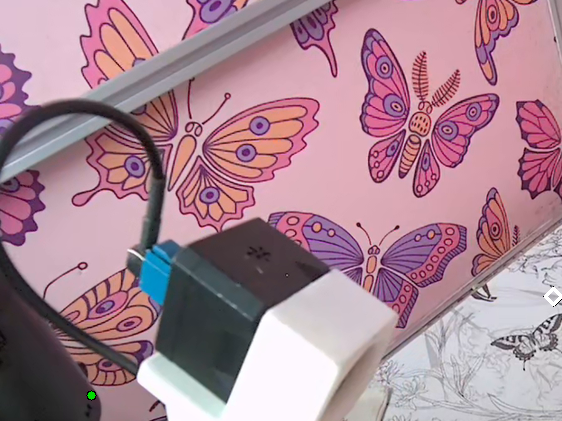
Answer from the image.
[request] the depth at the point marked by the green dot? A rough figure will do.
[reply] Around 209 mm
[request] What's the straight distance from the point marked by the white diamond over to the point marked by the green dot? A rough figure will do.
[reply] Around 574 mm
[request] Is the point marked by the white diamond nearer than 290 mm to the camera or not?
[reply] No
